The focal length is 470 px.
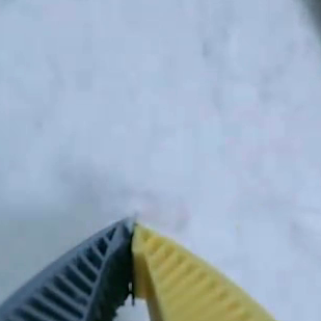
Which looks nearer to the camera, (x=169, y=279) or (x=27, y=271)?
(x=169, y=279)

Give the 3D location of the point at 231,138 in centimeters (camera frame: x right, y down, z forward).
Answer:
(2.1, -0.7, 14.0)

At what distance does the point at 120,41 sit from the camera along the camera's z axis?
0.147 metres

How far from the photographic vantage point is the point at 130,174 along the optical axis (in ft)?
0.466

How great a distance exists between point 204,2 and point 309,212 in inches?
2.80

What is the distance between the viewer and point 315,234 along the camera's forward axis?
5.31 inches

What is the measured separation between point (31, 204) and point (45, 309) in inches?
2.18

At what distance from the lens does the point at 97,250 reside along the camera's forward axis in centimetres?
11.5

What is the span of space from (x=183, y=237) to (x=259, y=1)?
75mm

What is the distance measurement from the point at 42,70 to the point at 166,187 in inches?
2.14

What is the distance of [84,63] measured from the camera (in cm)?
14.7

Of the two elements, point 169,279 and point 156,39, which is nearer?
point 169,279

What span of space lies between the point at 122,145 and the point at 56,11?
49mm

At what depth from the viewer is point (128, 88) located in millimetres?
145

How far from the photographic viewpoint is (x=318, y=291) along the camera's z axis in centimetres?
13.3

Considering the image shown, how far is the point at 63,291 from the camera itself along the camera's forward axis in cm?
10.1

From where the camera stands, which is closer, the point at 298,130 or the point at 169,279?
the point at 169,279

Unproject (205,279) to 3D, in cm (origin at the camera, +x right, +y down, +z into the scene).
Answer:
(1.0, 2.6, 10.5)

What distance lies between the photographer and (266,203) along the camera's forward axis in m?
0.137

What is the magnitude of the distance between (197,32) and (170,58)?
0.037 feet

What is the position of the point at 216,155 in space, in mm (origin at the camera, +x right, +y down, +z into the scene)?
(17, -2, 140)
